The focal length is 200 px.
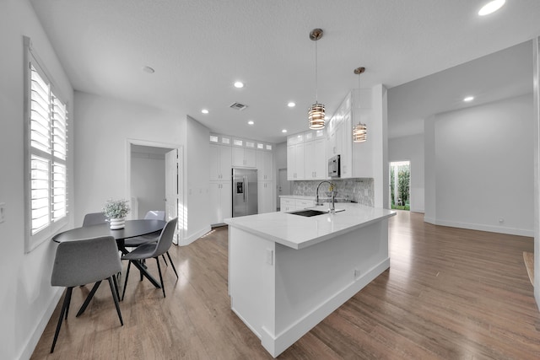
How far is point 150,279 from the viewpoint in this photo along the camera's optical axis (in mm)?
2412

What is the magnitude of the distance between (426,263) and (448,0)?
10.5 ft

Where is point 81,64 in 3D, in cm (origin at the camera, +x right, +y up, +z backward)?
(-233, 143, -243)

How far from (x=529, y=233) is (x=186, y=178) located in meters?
7.38

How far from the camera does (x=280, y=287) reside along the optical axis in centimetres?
150

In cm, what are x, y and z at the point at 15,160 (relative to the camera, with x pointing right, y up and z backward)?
(-185, 14, -143)

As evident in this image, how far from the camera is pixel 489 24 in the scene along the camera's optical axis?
1.82 m

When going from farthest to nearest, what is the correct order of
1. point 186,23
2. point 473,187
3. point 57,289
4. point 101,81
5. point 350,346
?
point 473,187 → point 101,81 → point 57,289 → point 186,23 → point 350,346

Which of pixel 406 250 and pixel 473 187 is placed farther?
pixel 473 187

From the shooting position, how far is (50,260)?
2.02 metres

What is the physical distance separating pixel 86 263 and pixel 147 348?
90 cm

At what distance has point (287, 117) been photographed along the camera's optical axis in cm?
449

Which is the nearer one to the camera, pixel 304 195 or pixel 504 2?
pixel 504 2

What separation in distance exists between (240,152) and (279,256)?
16.6 feet

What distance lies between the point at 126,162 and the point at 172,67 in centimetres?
200

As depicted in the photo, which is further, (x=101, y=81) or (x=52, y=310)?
(x=101, y=81)

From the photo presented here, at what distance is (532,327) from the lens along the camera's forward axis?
170 cm

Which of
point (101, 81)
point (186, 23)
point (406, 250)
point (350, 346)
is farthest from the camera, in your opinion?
point (406, 250)

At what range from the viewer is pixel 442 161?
524 cm

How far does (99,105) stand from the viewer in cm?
328

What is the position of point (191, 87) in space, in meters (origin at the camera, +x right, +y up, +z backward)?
(-1.20, 1.42, -3.01)

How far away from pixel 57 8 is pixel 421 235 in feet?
21.5

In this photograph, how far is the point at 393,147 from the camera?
8008 millimetres
